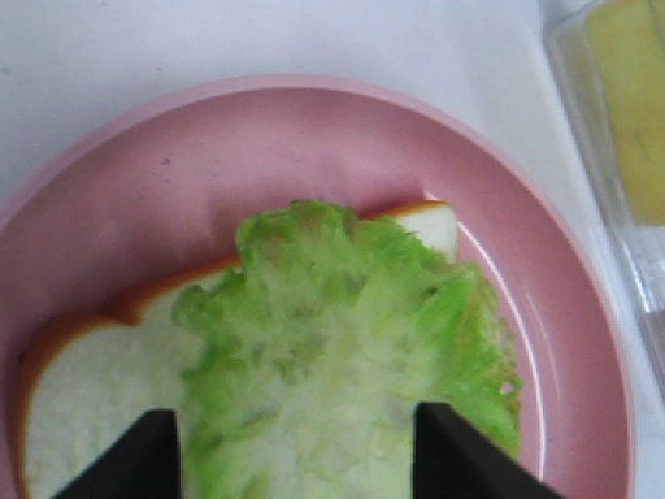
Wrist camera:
sideways offset the pink plate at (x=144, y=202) vs gripper
Reply in plain English.

I need to move sideways to line up with the pink plate, and the move is 3.7 cm to the left.

Measured only along the gripper's pointing direction, how far away from the fingertips is the pink plate? Reply in plain English.

To be level with the pink plate, the gripper must still advance 6.2 cm.

How far is the pink plate from the tool's pointing line, up or down, in the wrist camera image? Reply in plain English.

In the wrist view, the vertical jog that puts the tool tip in line with the pink plate is 3.3 cm up.

